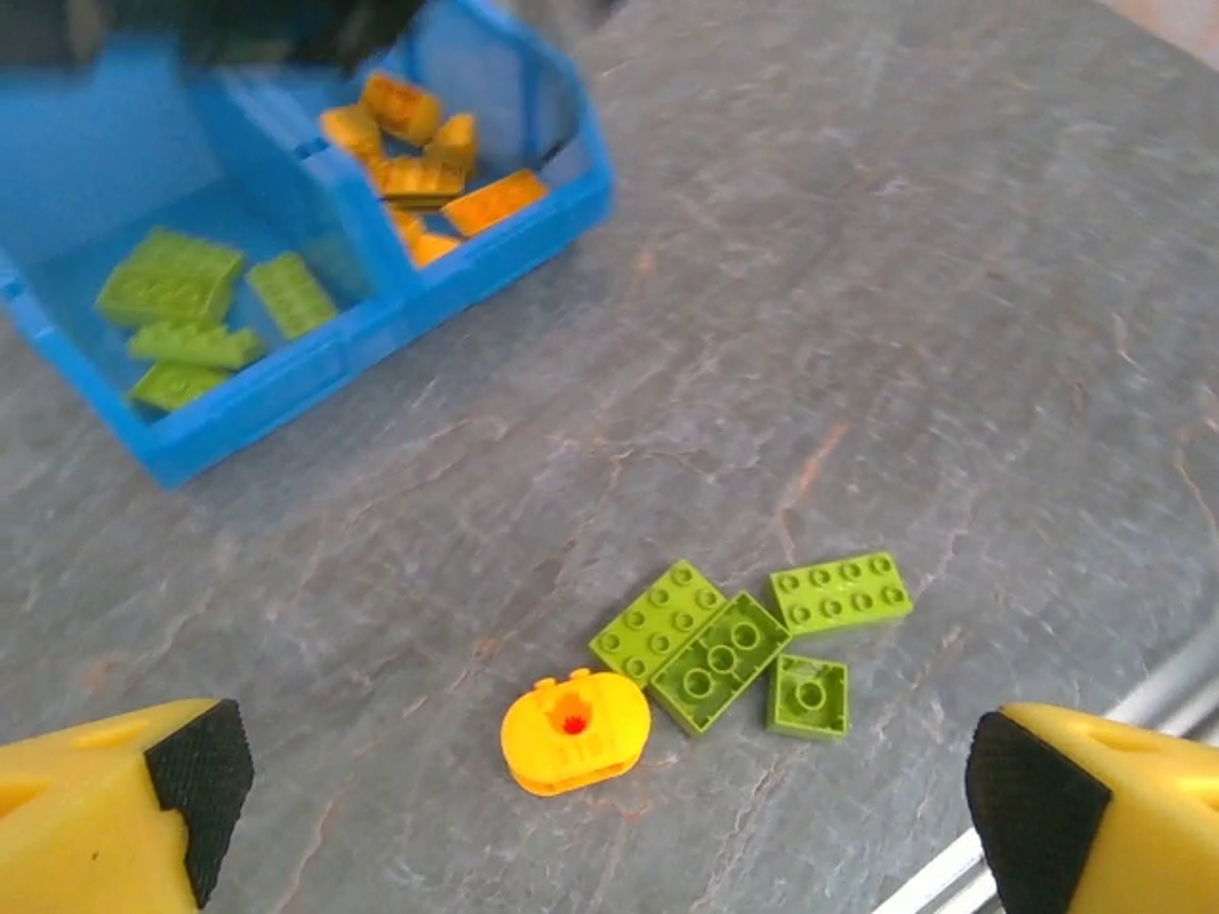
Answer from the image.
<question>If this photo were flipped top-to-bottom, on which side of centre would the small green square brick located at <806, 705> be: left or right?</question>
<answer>right</answer>
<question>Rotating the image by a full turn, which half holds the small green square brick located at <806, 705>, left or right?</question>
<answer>right</answer>
